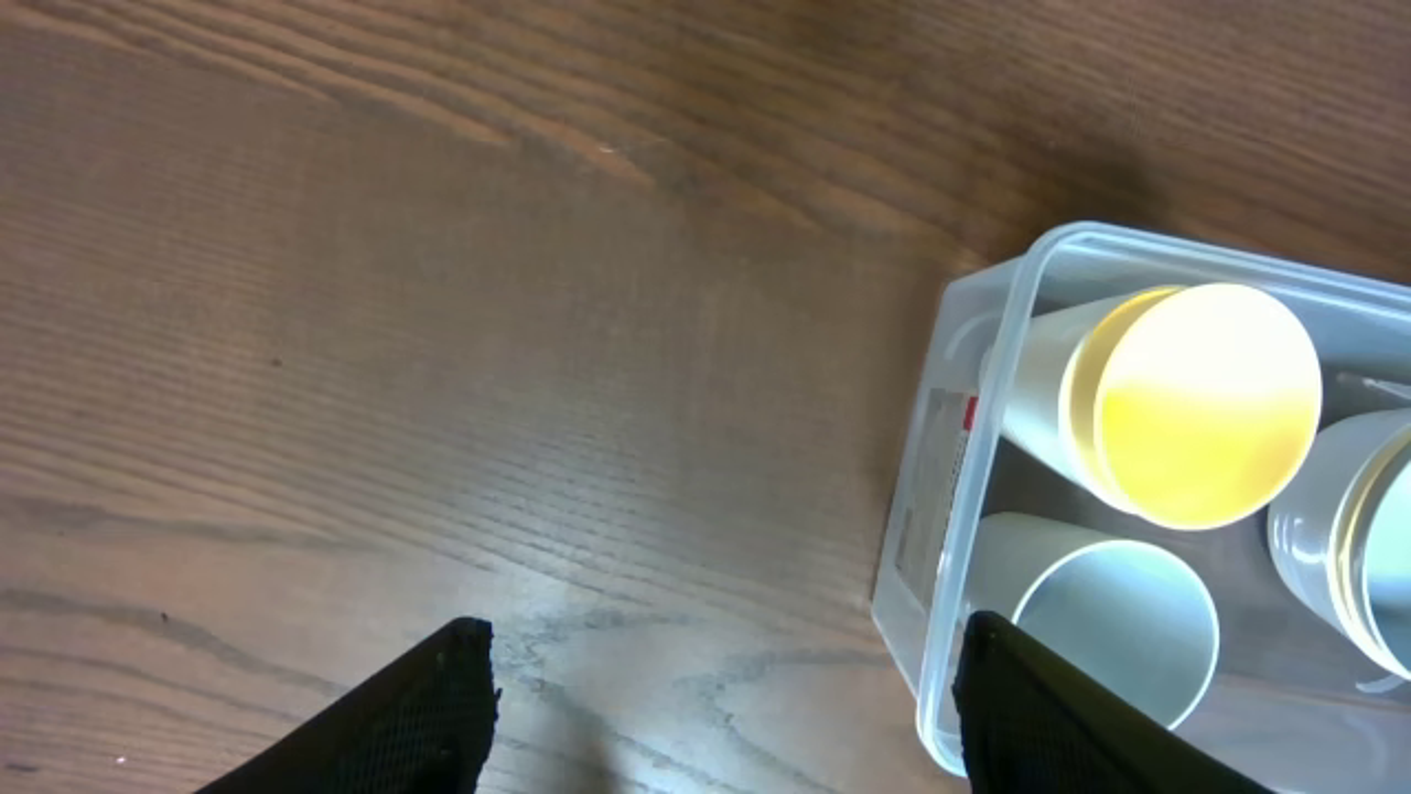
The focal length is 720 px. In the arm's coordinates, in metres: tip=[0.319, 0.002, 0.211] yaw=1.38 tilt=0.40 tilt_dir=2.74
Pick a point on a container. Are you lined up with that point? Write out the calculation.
Container: pixel (1301, 717)
Spot straight below the gripper: (663, 439)
Gap right in the picture ~ 0.319 m
Gap up in the picture ~ -0.139 m
Picture right, in the arm's axes = (cos(yaw), sin(yaw)) = (cos(1.38), sin(1.38)) = (0.190, 0.982)
Picture up, in the arm's axes = (-sin(yaw), cos(yaw)) = (-0.982, 0.190)
Move = gap right * picture right + gap up * picture up = 0.319 * (0.190, 0.982) + (-0.139) * (-0.982, 0.190) = (0.197, 0.287) m
Target = tip + move = (0.319, 0.002) + (0.197, 0.287) = (0.516, 0.289) m
Length of the move = sqrt(0.197**2 + 0.287**2) = 0.348 m
Lined up (within 0.02 m)? 0.348 >= 0.02, so no
